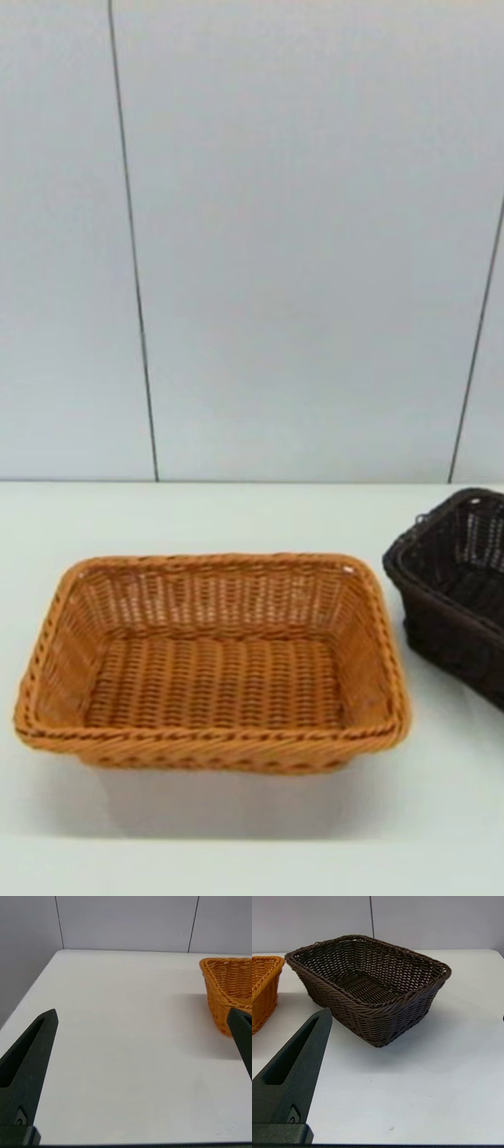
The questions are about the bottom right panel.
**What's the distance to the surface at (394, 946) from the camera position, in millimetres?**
roughly 480 millimeters

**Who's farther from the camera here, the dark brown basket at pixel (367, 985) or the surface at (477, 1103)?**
the dark brown basket at pixel (367, 985)

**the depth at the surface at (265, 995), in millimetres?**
roughly 437 millimeters

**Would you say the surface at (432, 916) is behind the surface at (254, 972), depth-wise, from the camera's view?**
yes

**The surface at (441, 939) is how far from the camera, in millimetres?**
roughly 689 millimeters

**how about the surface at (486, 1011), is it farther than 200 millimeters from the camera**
yes

